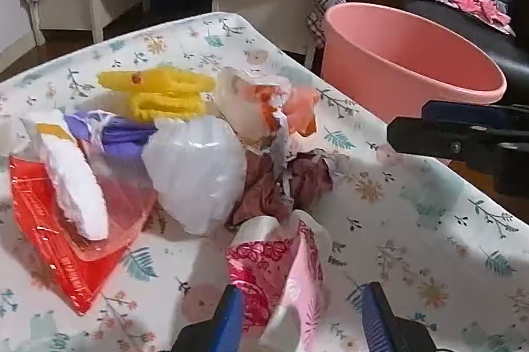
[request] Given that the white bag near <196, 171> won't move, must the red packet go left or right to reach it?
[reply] right
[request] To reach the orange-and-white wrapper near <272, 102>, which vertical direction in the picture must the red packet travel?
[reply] up
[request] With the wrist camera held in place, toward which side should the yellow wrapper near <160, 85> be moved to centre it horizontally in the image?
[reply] right
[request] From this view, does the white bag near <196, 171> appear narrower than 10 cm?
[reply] Yes.
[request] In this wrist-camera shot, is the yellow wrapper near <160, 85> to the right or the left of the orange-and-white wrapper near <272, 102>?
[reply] left
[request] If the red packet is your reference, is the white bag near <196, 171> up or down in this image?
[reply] up
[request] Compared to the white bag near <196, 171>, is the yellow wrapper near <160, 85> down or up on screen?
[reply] up
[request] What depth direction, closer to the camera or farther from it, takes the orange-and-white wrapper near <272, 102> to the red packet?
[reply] closer
